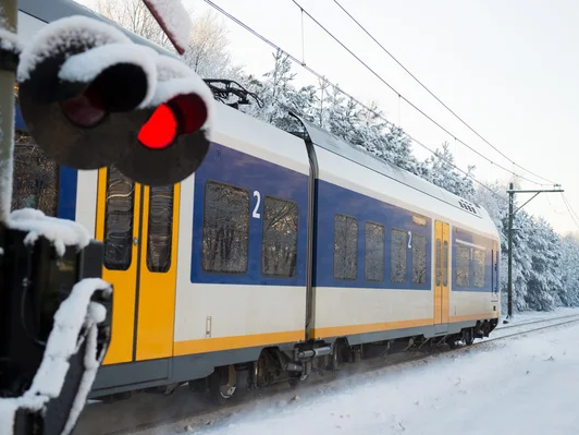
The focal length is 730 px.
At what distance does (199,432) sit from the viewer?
278 inches

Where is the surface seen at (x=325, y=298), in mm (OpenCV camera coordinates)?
(490, 1082, 9748)

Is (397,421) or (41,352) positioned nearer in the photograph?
(41,352)

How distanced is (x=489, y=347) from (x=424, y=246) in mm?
5700

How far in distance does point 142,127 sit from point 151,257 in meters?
4.07

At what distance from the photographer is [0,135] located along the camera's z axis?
232 centimetres

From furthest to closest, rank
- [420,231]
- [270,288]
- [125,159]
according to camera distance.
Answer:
1. [420,231]
2. [270,288]
3. [125,159]

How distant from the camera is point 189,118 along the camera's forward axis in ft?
8.62

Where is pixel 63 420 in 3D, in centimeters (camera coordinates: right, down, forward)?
(-72, 65, 232)

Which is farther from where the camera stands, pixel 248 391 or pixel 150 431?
pixel 248 391

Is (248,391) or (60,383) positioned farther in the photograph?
(248,391)

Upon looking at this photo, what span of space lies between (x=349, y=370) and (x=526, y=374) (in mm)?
3033

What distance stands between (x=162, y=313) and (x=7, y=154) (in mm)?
4285

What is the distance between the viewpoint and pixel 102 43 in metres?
2.22

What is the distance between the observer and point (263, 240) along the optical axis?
8.39 metres

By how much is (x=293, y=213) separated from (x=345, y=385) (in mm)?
3307

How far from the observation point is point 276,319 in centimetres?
855

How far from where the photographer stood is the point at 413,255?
13357 millimetres

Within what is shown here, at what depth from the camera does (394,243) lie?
40.8 feet

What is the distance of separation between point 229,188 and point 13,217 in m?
5.21

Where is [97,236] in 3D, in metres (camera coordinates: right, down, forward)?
(-1.58, 0.15, 5.96)

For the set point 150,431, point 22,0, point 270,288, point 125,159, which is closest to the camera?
point 125,159

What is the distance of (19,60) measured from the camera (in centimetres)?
234
